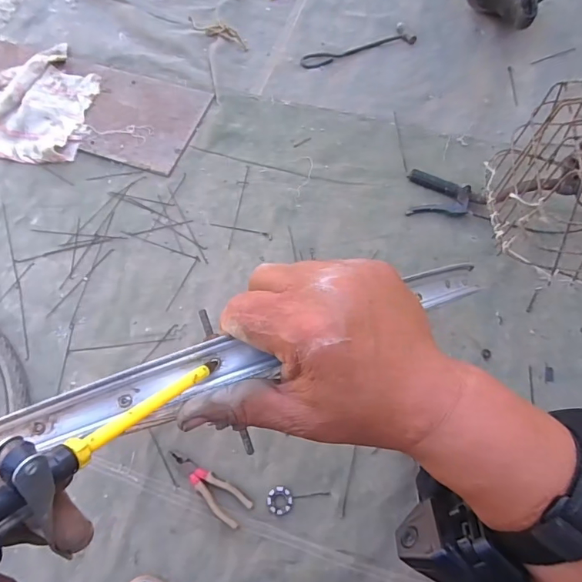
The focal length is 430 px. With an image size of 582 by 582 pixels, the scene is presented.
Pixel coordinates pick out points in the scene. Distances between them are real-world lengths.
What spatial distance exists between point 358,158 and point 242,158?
264mm

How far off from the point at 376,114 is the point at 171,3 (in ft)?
2.21

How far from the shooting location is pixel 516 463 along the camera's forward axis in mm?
202

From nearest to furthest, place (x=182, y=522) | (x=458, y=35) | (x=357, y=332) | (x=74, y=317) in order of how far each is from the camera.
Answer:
(x=357, y=332), (x=182, y=522), (x=74, y=317), (x=458, y=35)

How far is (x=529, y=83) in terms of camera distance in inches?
40.78

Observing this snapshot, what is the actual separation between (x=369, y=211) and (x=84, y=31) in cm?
91.8

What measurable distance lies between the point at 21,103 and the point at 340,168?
30.46 inches

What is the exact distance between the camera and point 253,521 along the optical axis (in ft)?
2.31

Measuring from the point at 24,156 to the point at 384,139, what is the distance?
83.6 centimetres

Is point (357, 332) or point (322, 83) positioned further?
point (322, 83)

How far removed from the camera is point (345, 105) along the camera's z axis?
103.2cm

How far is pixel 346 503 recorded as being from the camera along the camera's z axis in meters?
0.70

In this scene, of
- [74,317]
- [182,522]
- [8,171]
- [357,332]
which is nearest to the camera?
[357,332]

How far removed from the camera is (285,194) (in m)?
0.95

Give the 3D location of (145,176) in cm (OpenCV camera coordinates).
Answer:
(-33.3, -26.2, 98.8)

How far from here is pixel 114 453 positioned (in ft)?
2.51

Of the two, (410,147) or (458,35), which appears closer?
(410,147)

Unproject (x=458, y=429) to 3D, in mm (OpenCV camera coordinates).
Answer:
(79, 65, 204)

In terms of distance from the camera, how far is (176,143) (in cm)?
100.8

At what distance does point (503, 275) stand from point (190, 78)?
871mm

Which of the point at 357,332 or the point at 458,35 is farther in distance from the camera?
the point at 458,35

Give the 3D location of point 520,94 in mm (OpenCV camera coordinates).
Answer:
(553, -474, 1038)

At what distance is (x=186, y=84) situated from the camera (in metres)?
1.08
